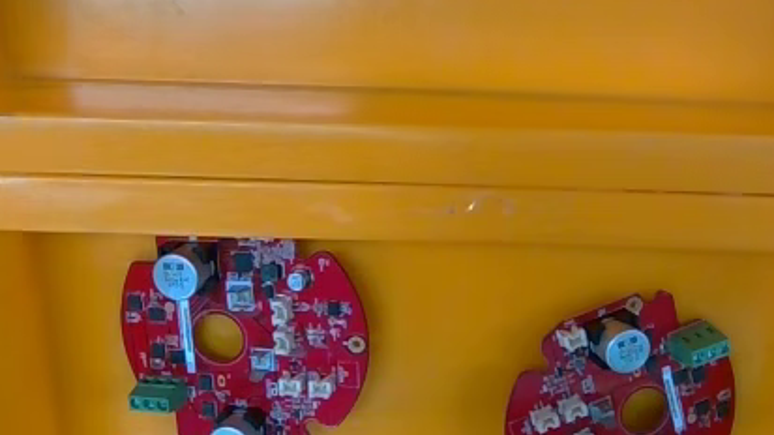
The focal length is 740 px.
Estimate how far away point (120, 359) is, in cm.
27.4
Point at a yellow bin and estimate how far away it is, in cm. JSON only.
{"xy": [636, 4], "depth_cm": 23.6}
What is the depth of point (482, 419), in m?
0.282
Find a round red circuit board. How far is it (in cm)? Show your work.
Pixel: (300, 342)
Edge pixels: (126, 348), (368, 348)
Size in pixels = 368 - 126 = 242 px
Physical size ~ 8.9 cm
Depth = focal length * physical size / size in pixels = 740 * 8.9 / 242 = 27.2 cm
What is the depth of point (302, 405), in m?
0.266
